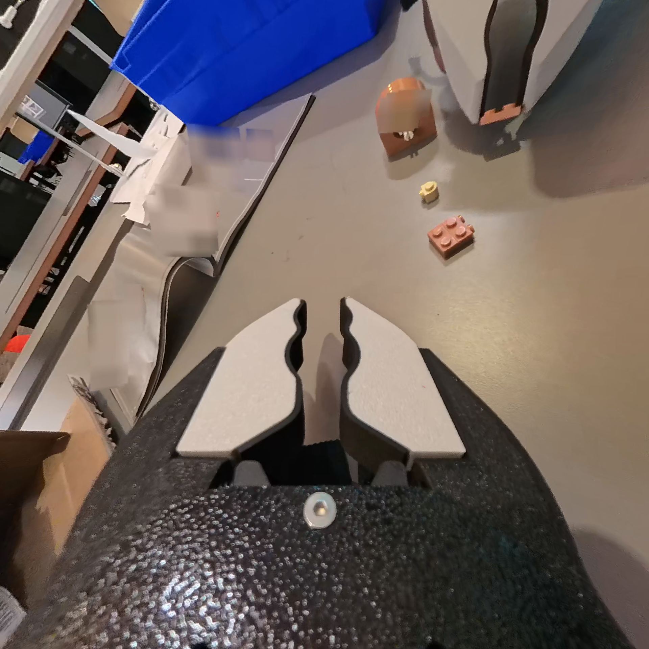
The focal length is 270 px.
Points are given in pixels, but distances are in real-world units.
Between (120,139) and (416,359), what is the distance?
49.7 cm

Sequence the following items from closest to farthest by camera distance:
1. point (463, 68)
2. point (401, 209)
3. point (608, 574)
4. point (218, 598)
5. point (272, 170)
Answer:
point (218, 598) < point (608, 574) < point (463, 68) < point (401, 209) < point (272, 170)

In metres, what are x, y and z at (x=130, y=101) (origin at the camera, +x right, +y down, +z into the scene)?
(-0.985, -1.135, 1.384)

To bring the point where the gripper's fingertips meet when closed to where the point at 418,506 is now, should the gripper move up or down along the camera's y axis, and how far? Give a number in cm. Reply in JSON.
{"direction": "down", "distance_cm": 4.4}

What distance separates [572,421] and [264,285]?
18.8 centimetres

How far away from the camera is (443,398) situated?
76 millimetres

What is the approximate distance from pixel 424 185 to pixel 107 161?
175.3cm

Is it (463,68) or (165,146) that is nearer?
(463,68)

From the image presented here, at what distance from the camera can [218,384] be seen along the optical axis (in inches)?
3.13

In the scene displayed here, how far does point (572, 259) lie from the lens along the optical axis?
0.378 ft

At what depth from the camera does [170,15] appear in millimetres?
243

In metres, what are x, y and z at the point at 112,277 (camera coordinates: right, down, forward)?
(-0.293, -0.065, 0.377)

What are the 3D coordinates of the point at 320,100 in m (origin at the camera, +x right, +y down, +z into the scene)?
(-0.004, -0.209, 0.253)

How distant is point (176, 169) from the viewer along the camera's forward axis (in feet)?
1.116

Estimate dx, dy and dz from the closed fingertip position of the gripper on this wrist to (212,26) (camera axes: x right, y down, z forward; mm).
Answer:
(-101, -259, 104)

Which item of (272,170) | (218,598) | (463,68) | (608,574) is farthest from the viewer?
(272,170)

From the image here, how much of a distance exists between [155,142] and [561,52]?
19.47 inches

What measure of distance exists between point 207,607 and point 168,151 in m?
0.423

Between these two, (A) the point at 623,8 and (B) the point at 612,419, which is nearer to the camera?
(B) the point at 612,419

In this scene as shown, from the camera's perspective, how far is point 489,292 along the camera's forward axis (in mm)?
127

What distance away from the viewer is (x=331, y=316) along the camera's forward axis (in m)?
0.169

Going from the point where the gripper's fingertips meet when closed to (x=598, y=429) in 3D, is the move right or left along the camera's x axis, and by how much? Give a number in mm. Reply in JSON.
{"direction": "right", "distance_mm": 96}

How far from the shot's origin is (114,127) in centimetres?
140.7

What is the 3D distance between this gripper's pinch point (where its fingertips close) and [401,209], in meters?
0.081

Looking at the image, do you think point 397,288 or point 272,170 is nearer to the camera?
point 397,288

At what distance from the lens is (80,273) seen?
1.502ft

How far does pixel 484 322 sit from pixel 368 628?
11.8 centimetres
